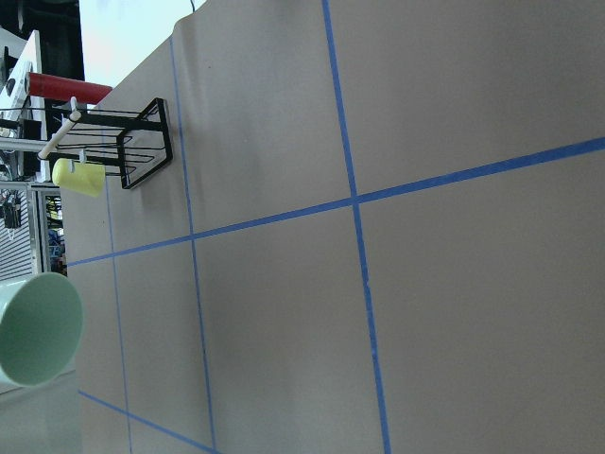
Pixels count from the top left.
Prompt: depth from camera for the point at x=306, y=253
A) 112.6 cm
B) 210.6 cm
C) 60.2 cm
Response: C

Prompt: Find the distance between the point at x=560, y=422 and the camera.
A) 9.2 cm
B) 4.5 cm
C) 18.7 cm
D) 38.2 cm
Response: D

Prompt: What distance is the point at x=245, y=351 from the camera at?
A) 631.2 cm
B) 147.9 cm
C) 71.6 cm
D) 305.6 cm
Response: C

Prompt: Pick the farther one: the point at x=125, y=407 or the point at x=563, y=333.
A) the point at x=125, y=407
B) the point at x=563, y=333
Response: A

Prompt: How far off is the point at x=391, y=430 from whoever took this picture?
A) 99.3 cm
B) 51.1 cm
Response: B

